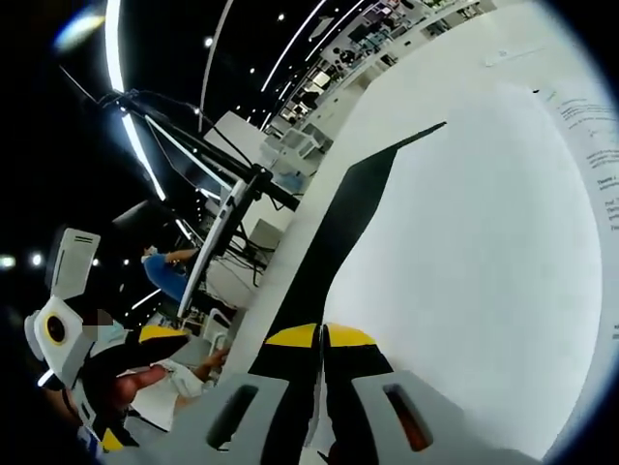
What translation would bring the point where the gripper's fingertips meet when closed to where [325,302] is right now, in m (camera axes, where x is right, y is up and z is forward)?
(0.004, 0.002, 0.055)

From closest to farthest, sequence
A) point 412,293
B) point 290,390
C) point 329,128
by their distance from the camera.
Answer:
point 290,390 → point 412,293 → point 329,128

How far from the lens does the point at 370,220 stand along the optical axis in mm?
193

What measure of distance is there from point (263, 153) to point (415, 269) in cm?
399.3

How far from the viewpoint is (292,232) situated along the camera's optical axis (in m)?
0.38

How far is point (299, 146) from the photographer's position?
297.9cm

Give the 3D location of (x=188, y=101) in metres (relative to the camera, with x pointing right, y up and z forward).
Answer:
(-2.338, 2.460, 2.548)

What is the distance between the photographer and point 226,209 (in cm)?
30.2

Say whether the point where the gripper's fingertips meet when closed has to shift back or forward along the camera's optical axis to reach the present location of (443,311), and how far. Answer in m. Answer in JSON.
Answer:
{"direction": "back", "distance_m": 0.039}

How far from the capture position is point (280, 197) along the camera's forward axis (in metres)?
0.50

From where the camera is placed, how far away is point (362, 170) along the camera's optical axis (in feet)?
0.91

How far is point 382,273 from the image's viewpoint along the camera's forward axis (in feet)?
0.47

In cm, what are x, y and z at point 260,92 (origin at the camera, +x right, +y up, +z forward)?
(-147.3, 377.2, 423.9)

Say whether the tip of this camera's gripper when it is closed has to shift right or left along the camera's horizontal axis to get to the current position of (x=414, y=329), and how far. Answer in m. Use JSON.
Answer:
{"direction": "right", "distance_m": 0.049}

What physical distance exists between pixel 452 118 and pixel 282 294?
0.984 ft

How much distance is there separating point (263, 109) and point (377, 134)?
5569 mm

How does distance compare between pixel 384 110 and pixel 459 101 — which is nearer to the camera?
pixel 459 101

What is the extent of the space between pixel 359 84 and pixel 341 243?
271.5 centimetres

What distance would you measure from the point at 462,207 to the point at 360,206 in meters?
0.13

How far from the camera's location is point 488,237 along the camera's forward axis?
0.267ft

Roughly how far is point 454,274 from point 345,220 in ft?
0.51

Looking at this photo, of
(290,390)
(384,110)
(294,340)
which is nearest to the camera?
(290,390)

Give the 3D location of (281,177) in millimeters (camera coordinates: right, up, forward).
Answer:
(-684, 1154, 3841)

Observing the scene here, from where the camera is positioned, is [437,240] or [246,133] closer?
[437,240]

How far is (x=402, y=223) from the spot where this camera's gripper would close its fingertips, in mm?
100

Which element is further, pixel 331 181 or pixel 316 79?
pixel 316 79

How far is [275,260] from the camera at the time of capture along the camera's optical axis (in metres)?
0.38
